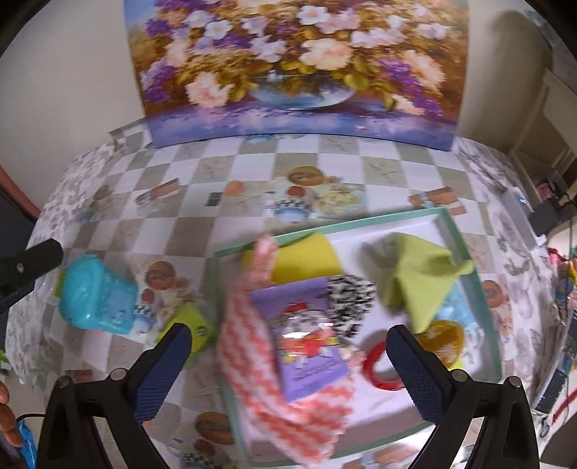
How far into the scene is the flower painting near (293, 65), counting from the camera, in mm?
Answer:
293 mm
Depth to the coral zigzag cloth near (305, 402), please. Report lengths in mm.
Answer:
162 mm
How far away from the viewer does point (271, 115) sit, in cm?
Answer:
35.8 cm
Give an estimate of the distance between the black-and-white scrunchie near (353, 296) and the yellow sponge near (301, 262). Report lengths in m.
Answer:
0.062 m
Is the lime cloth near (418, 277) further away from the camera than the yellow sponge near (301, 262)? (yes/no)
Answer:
no
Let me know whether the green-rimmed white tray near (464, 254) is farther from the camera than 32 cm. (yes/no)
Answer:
no
